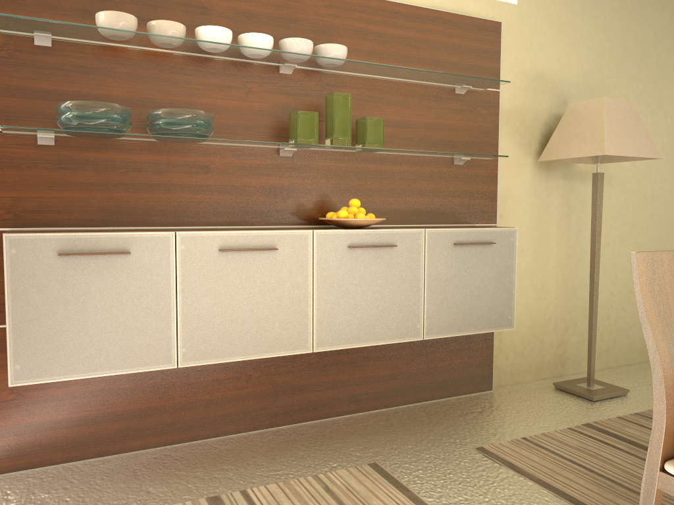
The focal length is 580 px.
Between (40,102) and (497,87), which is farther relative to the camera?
(497,87)

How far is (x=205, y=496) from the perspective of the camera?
7.53 feet

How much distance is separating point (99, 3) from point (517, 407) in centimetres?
297

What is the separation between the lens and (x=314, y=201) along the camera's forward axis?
9.94ft

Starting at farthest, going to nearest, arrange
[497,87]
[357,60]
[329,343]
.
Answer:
[497,87] > [357,60] > [329,343]

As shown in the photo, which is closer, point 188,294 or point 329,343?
point 188,294

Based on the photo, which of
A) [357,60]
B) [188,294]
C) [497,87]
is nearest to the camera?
[188,294]

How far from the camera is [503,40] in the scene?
11.7 ft

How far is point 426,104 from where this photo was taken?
3.29 metres

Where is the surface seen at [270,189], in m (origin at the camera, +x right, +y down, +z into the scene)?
(-0.33, -0.31, 2.92)

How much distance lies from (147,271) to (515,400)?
2.30 meters

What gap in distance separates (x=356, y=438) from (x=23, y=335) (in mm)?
1577

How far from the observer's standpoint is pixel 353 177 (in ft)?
10.2

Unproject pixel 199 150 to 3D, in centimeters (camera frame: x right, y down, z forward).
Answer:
(-65, -48, 275)

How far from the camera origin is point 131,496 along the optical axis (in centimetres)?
229

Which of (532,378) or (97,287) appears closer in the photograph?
(97,287)

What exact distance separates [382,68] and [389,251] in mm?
917

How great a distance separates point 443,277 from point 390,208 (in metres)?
0.51

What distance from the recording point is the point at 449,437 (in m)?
2.90

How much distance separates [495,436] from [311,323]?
3.66 feet

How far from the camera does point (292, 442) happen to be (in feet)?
9.28

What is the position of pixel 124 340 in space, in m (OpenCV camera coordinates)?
(-0.85, 0.35, 2.33)

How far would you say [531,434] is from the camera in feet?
9.65
